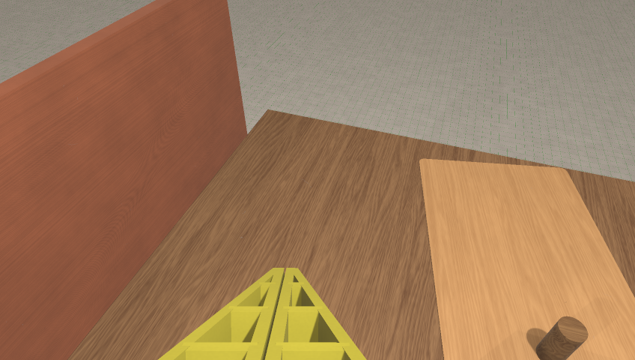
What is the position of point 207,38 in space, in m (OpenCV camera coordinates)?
(-0.166, -0.212, 0.592)

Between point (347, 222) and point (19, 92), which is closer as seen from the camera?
point (19, 92)

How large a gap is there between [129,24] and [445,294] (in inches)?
18.46

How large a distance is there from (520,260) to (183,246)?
41.5 cm

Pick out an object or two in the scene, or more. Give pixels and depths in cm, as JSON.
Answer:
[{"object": "cylinder", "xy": [562, 340], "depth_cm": 35.5}]

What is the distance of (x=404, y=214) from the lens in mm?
531

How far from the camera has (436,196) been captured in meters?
0.555

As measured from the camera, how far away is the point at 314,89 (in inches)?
94.80

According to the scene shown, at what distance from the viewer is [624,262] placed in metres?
0.474

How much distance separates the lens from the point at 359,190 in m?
0.566

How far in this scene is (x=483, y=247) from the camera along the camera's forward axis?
48.9 centimetres

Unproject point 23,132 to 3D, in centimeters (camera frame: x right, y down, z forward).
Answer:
(-26.7, -4.3, 35.7)

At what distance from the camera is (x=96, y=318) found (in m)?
0.501

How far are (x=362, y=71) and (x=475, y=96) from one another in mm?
719

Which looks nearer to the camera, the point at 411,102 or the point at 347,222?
the point at 347,222

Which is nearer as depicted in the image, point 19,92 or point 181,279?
point 19,92

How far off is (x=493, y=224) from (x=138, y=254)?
487 millimetres

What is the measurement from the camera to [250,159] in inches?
24.29
